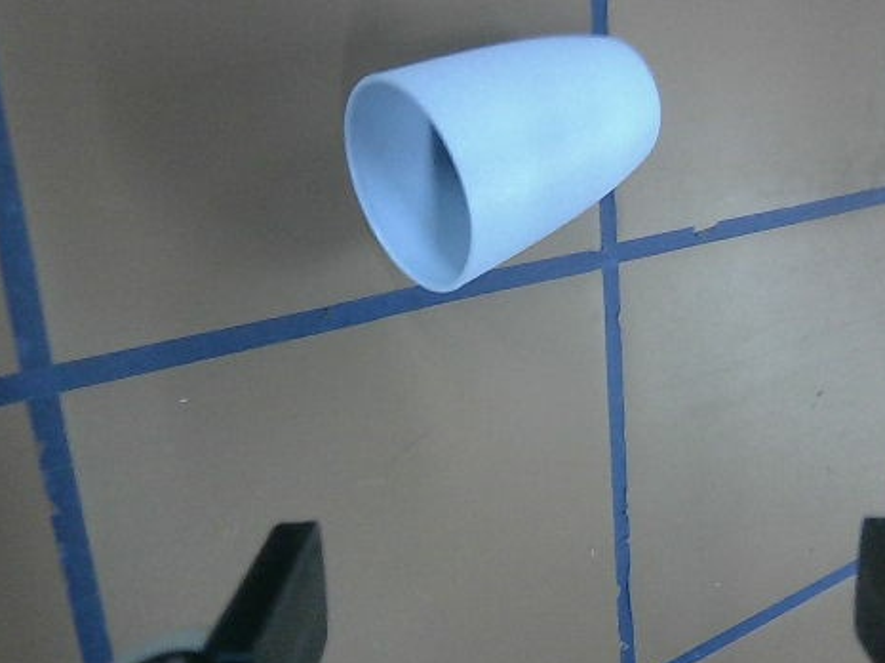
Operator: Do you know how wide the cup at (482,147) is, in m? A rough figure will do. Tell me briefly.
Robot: The width across the cup at (482,147) works out to 0.07 metres.
